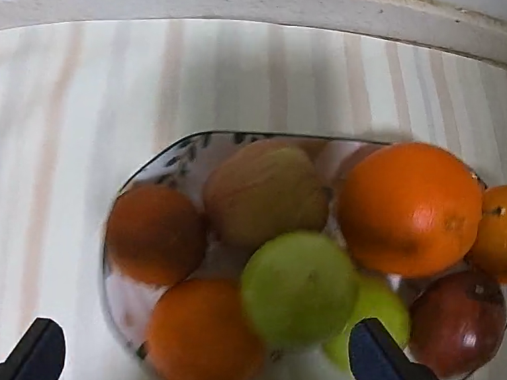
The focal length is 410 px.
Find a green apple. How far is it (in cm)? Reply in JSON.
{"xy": [299, 281], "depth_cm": 16.1}
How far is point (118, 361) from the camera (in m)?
0.241
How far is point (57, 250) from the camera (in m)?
0.259
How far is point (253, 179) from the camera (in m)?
0.202
